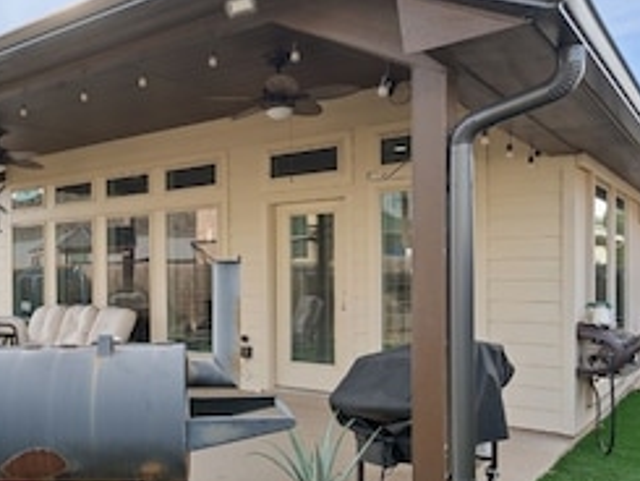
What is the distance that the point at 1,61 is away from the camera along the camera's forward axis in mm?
4520

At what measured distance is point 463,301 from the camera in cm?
342

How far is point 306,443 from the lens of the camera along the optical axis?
5.37 meters

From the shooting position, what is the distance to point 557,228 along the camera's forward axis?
6202 mm

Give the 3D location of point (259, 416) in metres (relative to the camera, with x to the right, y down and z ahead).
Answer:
(-0.22, 0.60, 2.32)

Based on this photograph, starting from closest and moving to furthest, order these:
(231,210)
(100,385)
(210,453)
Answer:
(100,385), (210,453), (231,210)

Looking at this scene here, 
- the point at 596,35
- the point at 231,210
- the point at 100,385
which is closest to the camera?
the point at 100,385

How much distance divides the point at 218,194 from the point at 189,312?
1.40 meters

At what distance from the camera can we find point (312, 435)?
18.7ft

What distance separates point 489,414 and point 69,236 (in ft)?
20.4

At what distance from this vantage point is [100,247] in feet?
26.9

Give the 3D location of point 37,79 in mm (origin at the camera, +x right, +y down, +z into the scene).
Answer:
(-2075, -1188, 4772)

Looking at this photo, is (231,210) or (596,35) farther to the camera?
(231,210)

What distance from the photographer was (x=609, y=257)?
800 centimetres

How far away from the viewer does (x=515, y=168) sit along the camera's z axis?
645cm

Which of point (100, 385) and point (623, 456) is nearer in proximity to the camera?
point (100, 385)

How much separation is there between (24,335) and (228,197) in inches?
132

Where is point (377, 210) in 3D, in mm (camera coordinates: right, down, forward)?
(443, -257, 6634)

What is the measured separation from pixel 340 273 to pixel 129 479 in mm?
4781

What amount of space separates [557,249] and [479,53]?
9.24 ft

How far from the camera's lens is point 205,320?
7616mm

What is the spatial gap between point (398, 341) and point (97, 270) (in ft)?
12.7

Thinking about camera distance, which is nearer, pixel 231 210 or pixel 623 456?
pixel 623 456
